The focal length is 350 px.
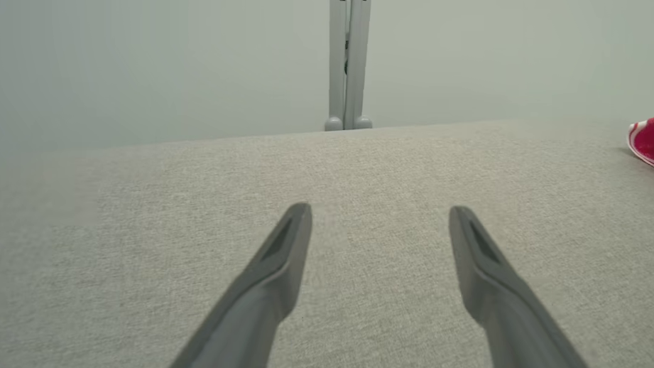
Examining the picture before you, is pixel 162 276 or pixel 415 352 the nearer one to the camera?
pixel 415 352

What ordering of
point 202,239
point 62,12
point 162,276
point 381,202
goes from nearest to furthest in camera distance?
1. point 162,276
2. point 202,239
3. point 381,202
4. point 62,12

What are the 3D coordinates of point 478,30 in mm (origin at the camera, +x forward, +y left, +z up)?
(715, -322, 328)

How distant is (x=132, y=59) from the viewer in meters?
0.622

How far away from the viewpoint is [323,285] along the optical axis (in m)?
0.195

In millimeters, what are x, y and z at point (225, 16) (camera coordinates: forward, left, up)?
(618, 170, 284)

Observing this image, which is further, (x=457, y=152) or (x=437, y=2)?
(x=437, y=2)

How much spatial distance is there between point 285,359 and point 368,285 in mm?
60

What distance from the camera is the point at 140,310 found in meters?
0.183

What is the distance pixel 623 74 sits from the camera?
847 mm

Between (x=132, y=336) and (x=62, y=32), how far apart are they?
1.980 ft

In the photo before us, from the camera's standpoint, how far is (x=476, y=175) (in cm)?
30.1

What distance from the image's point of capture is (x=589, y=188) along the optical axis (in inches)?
11.20

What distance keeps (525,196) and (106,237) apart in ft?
1.002

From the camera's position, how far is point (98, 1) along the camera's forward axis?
57.0cm

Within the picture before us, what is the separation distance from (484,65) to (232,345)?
848mm

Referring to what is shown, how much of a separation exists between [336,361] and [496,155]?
272mm

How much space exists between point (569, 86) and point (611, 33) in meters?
0.152

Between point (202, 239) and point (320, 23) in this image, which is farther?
point (320, 23)

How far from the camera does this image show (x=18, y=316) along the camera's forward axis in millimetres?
181

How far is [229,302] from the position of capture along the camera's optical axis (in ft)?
0.230

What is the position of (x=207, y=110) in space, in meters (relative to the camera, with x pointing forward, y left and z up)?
(0.692, 0.223, 0.139)

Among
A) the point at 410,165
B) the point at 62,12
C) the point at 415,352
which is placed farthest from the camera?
the point at 62,12
